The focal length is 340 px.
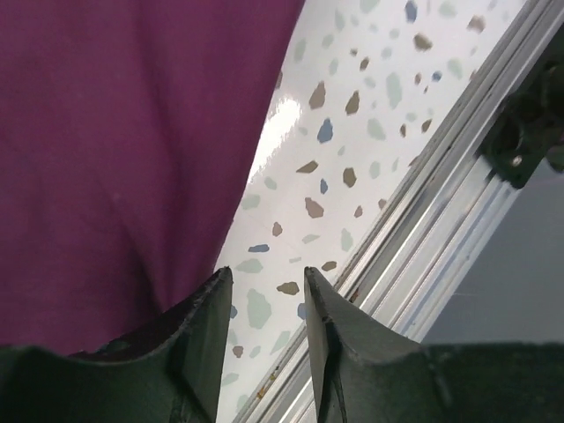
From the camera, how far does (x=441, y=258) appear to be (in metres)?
0.34

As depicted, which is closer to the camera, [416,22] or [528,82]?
[416,22]

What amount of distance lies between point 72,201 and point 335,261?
0.647ft

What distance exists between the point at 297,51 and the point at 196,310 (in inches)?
8.21

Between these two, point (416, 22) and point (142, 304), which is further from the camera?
point (416, 22)

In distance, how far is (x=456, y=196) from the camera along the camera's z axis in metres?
0.33

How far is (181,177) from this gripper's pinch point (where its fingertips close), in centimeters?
6.3

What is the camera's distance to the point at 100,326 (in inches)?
6.66

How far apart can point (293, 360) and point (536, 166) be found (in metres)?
0.31

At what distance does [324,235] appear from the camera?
28.1cm

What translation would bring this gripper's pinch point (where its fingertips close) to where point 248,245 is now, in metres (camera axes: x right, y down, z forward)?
(-0.021, -0.001, 0.109)

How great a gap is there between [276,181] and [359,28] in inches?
5.22

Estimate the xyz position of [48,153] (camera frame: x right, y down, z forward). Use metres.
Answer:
(-0.107, -0.027, 0.152)

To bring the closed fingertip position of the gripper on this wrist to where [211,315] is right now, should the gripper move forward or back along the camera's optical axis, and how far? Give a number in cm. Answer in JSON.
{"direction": "back", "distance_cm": 4.8}

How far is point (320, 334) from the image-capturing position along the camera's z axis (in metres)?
0.09

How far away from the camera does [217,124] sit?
0.526ft

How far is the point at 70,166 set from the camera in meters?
0.16

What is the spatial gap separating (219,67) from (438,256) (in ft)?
0.90

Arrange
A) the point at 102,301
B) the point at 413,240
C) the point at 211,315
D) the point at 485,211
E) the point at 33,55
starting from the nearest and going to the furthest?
the point at 211,315 → the point at 33,55 → the point at 102,301 → the point at 413,240 → the point at 485,211

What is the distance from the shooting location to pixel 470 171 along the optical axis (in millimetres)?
329

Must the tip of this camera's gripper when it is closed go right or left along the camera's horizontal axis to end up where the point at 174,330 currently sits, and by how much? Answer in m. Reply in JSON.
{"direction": "left", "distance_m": 0.019}

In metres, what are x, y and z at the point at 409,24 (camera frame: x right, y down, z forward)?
(0.098, -0.153, 0.274)

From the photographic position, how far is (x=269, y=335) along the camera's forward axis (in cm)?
27.9

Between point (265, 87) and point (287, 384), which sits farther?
point (287, 384)

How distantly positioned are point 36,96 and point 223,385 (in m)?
0.23

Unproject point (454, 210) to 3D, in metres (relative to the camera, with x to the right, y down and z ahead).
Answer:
(0.161, -0.004, 0.330)

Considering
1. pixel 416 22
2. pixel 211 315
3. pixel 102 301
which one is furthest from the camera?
pixel 416 22
